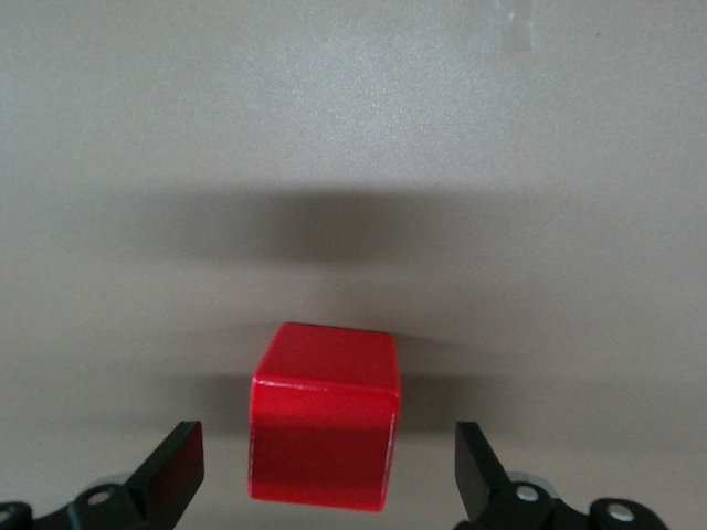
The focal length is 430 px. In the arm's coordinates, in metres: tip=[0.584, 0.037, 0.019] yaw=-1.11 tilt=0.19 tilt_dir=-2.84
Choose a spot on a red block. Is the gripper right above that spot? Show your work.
Red block: pixel (325, 391)
Spot straight below the gripper: (330, 431)
Error right in the image ≈ 0.001 m
Error up in the image ≈ 0.027 m
Image right, in the arm's axes = (cos(yaw), sin(yaw)) = (cos(-1.11), sin(-1.11)) = (0.445, -0.896)
Image up, in the arm's axes = (-sin(yaw), cos(yaw)) = (0.896, 0.445)
Move = error right × image right + error up × image up = 0.001 × (0.445, -0.896) + 0.027 × (0.896, 0.445) = (0.025, 0.011) m
Target = tip + move = (0.584, 0.037) + (0.025, 0.011) = (0.609, 0.048) m
Distance to move = √(0.025² + 0.011²) = 0.027 m
Lined up (within 0.02 m)? 0.027 ≥ 0.02, so no
